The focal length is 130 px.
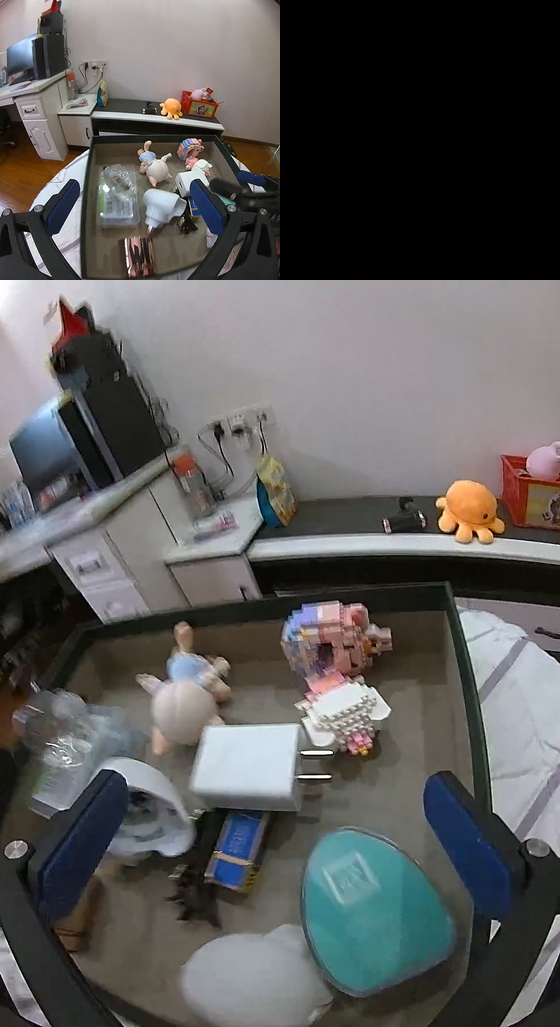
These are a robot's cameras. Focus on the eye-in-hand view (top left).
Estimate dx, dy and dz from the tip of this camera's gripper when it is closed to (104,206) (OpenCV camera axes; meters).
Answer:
(-0.041, 0.055, 0.031)

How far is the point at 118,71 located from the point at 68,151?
3.014 feet

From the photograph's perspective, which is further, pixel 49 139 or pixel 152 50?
pixel 152 50

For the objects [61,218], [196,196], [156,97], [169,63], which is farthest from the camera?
[156,97]

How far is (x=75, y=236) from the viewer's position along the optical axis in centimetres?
14.3

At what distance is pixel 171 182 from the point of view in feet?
0.788

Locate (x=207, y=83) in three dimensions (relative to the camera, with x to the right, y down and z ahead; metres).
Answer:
(0.701, -0.578, 1.165)

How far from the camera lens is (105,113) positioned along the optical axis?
40.04 inches

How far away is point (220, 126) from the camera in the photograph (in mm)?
1092

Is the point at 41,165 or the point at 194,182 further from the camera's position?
the point at 41,165

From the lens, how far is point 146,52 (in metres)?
0.995

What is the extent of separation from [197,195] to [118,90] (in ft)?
4.166

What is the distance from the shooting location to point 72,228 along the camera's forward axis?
0.152m

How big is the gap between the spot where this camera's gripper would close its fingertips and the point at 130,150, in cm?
13.7

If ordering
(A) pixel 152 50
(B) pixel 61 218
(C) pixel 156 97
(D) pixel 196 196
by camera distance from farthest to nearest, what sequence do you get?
(C) pixel 156 97 > (A) pixel 152 50 > (D) pixel 196 196 > (B) pixel 61 218

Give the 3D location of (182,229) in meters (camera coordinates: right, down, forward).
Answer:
(0.067, 0.136, 0.161)

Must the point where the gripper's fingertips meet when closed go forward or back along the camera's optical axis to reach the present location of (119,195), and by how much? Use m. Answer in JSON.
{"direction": "forward", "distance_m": 0.045}

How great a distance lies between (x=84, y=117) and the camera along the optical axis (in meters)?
0.968

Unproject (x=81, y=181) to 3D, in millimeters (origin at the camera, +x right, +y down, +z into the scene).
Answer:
(-110, 77, 222)

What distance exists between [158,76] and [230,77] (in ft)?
2.712

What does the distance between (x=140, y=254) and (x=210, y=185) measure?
0.380ft

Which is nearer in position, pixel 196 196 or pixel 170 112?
pixel 196 196

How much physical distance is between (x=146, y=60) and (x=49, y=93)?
86.2 cm

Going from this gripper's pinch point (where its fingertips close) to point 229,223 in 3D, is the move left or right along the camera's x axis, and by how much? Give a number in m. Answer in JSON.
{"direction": "right", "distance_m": 0.057}

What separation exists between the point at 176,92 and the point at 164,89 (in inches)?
4.97

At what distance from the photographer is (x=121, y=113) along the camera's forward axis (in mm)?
1033

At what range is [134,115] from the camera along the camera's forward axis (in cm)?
102.9
